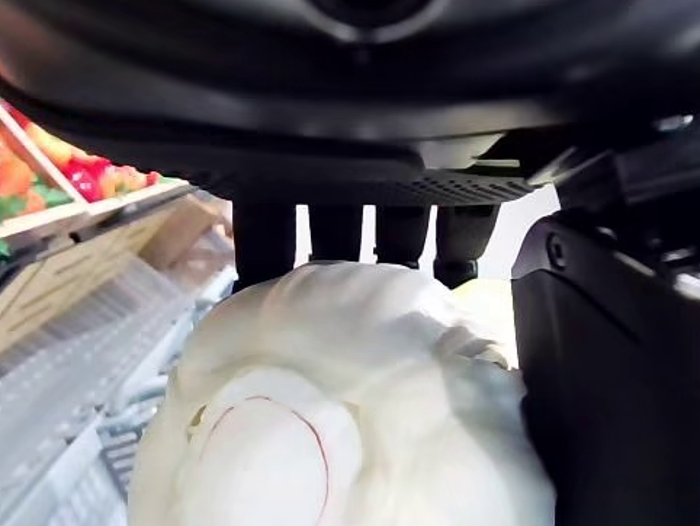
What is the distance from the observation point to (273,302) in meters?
0.092

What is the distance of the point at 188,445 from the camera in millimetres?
81

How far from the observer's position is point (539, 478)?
6.7 centimetres

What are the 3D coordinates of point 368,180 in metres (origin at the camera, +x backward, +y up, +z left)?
(-0.072, 0.013, -0.003)

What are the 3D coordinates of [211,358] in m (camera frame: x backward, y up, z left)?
(-0.090, -0.020, 0.028)

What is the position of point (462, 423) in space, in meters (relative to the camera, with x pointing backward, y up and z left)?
(-0.070, -0.027, -0.019)

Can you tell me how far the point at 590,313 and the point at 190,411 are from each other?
73mm

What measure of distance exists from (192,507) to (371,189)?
6.6 cm

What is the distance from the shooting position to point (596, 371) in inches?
2.26

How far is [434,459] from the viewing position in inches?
2.64

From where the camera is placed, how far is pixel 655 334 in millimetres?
48

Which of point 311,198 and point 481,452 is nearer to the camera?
point 481,452

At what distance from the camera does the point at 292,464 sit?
0.070 meters

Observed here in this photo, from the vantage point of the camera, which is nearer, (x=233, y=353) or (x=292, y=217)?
(x=233, y=353)

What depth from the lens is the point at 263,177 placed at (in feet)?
0.233

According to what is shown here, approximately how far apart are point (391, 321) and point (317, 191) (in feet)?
0.098

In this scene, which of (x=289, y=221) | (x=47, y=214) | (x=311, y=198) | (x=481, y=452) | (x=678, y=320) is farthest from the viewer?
(x=47, y=214)

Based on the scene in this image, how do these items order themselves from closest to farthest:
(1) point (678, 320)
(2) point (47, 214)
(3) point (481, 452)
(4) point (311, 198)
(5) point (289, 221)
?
(1) point (678, 320) < (3) point (481, 452) < (4) point (311, 198) < (5) point (289, 221) < (2) point (47, 214)

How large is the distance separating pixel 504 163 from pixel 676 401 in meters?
0.039

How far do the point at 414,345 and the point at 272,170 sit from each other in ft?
0.131

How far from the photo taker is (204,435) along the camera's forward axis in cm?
7.9

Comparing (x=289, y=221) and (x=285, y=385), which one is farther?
(x=289, y=221)
